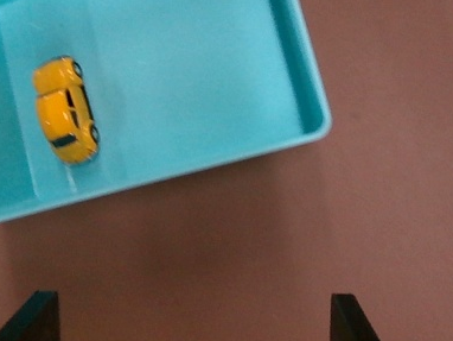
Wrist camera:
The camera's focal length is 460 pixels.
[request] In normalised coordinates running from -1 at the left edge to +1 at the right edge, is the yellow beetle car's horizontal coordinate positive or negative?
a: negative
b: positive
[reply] a
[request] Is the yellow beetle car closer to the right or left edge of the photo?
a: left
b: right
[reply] a
